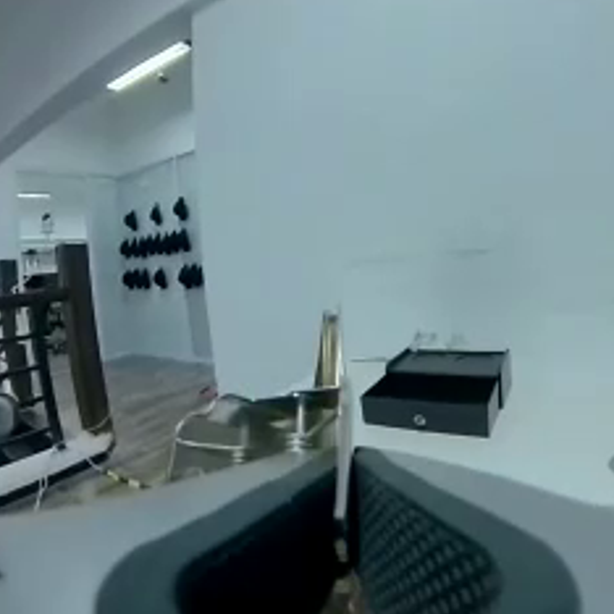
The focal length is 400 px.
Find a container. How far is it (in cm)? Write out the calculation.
Pixel: (436, 387)
Opposite edges: (368, 389), (505, 394)
Span in the image = √((505 − 368)² + (394 − 389)²) = 137 px
True span ≈ 26.4 cm
Distance from the camera = focal length × true span ÷ span in the image = 400 × 26.4 ÷ 137 = 77.1 cm
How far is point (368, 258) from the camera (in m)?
1.19
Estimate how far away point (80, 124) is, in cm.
437.2
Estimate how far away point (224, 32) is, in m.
1.42
